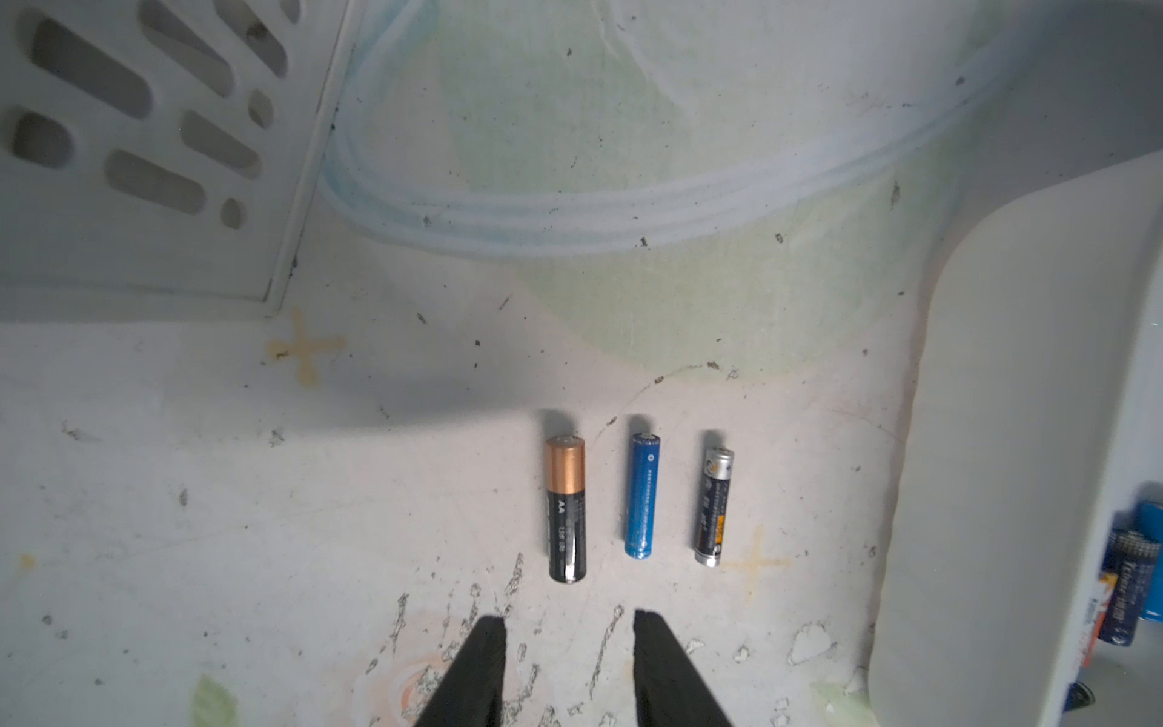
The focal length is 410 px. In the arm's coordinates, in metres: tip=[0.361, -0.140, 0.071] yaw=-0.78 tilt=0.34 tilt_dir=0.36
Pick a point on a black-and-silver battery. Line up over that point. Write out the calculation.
Black-and-silver battery: at (721, 458)
Where the gripper would land: (550, 514)
Offset right in the image ~ 0.063 m
Offset up in the image ~ 0.016 m
Image right, in the arm's axes = (cos(yaw), sin(yaw)) = (cos(-0.78), sin(-0.78)) = (0.711, -0.703)
Image up, in the arm's axes = (-sin(yaw), cos(yaw)) = (0.703, 0.711)
Move = offset right * image right + offset up * image up = 0.063 * (0.711, -0.703) + 0.016 * (0.703, 0.711) = (0.056, -0.033) m
New position = tip + move = (0.361, -0.140) + (0.056, -0.033) = (0.417, -0.173) m
Length of the move = sqrt(0.056**2 + (-0.033)**2) = 0.065 m
Already lined up (within 0.02 m)? 0.065 >= 0.02, so no
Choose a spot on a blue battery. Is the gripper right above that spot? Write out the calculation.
Blue battery: at (644, 443)
Where the gripper would land: (550, 514)
Offset right in the image ~ 0.034 m
Offset up in the image ~ 0.022 m
Image right, in the arm's axes = (cos(yaw), sin(yaw)) = (cos(-0.78), sin(-0.78)) = (0.711, -0.703)
Image up, in the arm's axes = (-sin(yaw), cos(yaw)) = (0.703, 0.711)
Move = offset right * image right + offset up * image up = 0.034 * (0.711, -0.703) + 0.022 * (0.703, 0.711) = (0.040, -0.008) m
New position = tip + move = (0.361, -0.140) + (0.040, -0.008) = (0.401, -0.148) m
Length of the move = sqrt(0.040**2 + (-0.008)**2) = 0.041 m
Lined up (within 0.02 m)? 0.041 >= 0.02, so no
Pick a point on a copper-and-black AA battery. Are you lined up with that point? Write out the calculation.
Copper-and-black AA battery: at (563, 448)
Where the gripper would land: (550, 514)
Offset right in the image ~ 0.004 m
Offset up in the image ~ 0.023 m
Image right, in the arm's axes = (cos(yaw), sin(yaw)) = (cos(-0.78), sin(-0.78)) = (0.711, -0.703)
Image up, in the arm's axes = (-sin(yaw), cos(yaw)) = (0.703, 0.711)
Move = offset right * image right + offset up * image up = 0.004 * (0.711, -0.703) + 0.023 * (0.703, 0.711) = (0.019, 0.014) m
New position = tip + move = (0.361, -0.140) + (0.019, 0.014) = (0.380, -0.126) m
Length of the move = sqrt(0.019**2 + 0.014**2) = 0.024 m
Lined up (within 0.02 m)? 0.024 >= 0.02, so no
